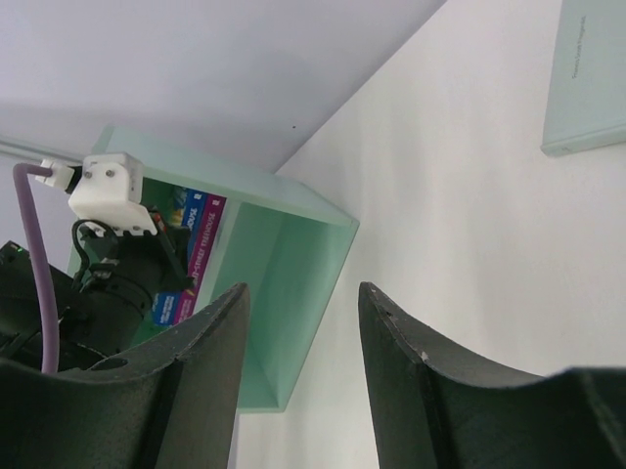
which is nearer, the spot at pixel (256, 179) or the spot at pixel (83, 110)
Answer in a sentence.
The spot at pixel (256, 179) sits closer.
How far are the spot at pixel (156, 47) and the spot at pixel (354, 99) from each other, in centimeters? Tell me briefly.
31.8 centimeters
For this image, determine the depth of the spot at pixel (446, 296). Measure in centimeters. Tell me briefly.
Maybe 39.4 centimeters.
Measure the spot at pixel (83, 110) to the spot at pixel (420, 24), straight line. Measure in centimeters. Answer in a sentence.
It comes to 59.6 centimeters.
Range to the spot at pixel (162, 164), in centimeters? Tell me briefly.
44.3 centimeters, roughly.
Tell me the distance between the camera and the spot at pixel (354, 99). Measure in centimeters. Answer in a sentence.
It's 64.3 centimeters away.
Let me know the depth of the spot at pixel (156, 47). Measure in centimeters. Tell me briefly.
Close to 56.6 centimeters.
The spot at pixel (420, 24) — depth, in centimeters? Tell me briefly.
Close to 52.9 centimeters.
